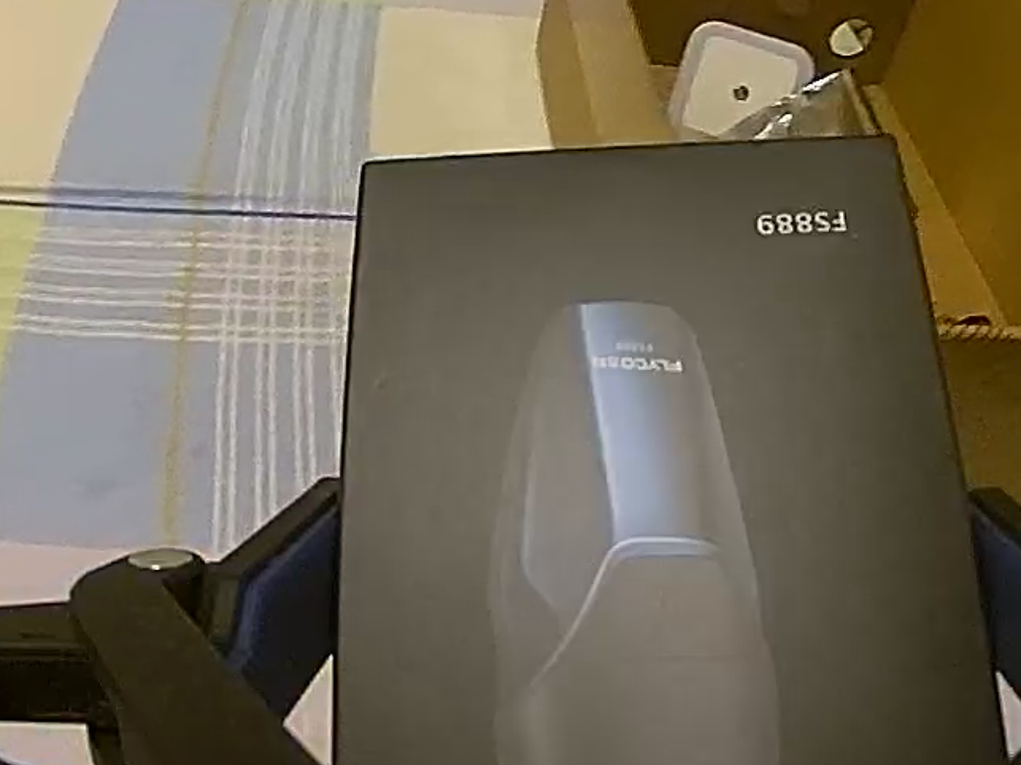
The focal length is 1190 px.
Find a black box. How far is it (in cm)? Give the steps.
Pixel: (656, 513)
Endpoints: (345, 496), (964, 496)
Apparent span = 964 − 345 = 619 px
Physical span ≈ 7.4 cm
Distance from the camera = focal length × physical span ÷ apparent span = 1190 × 7.4 ÷ 619 = 14.2 cm
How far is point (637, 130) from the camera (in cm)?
41.2
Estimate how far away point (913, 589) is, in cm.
13.0
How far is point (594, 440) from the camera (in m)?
0.139
